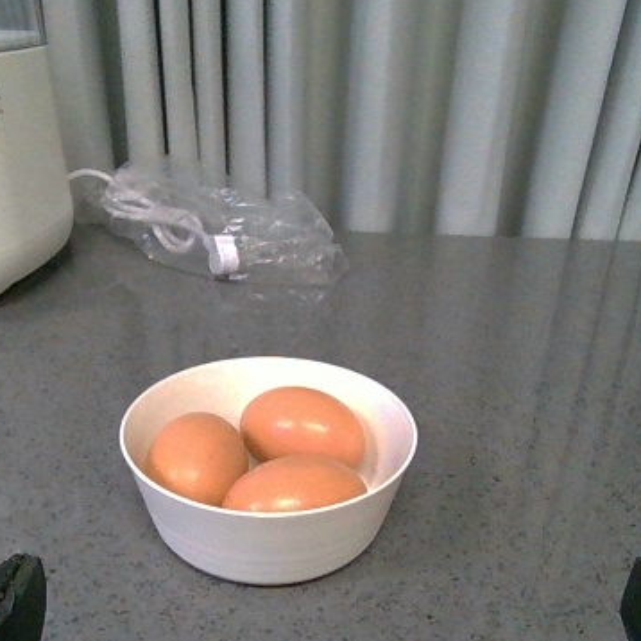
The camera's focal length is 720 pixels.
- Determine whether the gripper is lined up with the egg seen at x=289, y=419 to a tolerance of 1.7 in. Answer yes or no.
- No.
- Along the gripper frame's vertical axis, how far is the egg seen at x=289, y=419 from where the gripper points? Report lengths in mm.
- Shift 83 mm down.
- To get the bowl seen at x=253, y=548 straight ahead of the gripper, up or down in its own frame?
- You'd move down.
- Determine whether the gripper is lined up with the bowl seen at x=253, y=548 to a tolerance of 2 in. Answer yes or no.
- No.
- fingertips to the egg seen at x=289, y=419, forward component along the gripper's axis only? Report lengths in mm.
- About 187 mm along the axis.
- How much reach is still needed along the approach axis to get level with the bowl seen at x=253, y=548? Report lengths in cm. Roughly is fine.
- About 12 cm, forward only.
